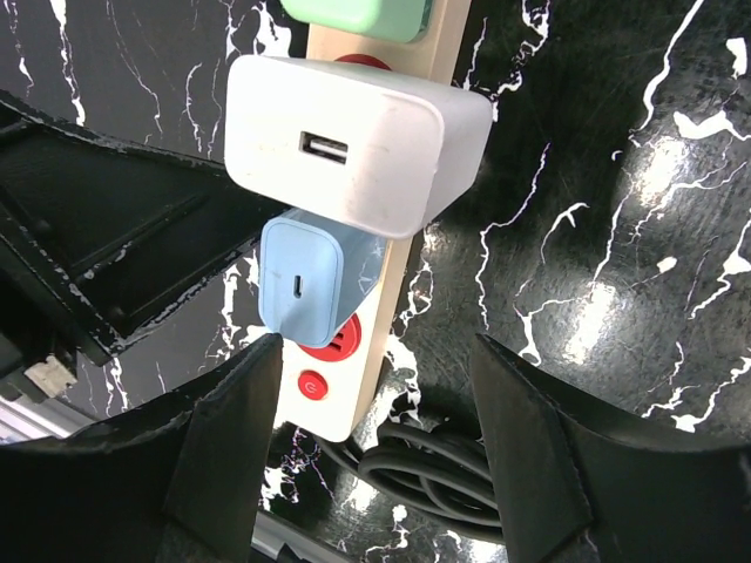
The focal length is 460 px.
Q: A rangefinder aimed at the blue adapter accidentally measured the socket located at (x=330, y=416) instead. Is the resulting reading for the blue adapter too low or too high?
A: too high
Q: Moving straight from the camera at a steady speed, which of the socket or the blue adapter would be reached sooner?
A: the blue adapter
